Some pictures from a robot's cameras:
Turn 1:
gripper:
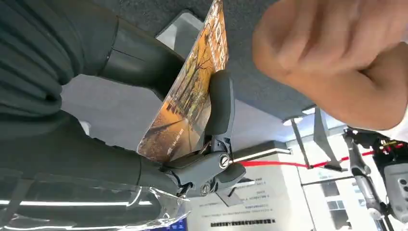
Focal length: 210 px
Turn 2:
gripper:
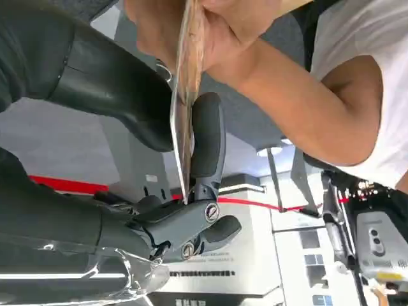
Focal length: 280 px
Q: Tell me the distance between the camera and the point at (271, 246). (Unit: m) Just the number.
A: 4.99
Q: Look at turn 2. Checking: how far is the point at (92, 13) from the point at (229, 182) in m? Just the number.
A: 4.24
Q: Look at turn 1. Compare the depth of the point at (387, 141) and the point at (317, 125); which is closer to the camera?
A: point at (387, 141)
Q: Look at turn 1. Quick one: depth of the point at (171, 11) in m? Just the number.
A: 1.26
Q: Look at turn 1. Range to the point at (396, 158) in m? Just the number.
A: 1.31
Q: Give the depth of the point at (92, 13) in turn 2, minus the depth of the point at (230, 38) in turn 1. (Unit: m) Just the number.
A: -0.24
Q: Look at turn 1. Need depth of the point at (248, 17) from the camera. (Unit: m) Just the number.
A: 1.39
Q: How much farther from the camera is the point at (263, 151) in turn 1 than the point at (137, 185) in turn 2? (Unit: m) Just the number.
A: 3.96
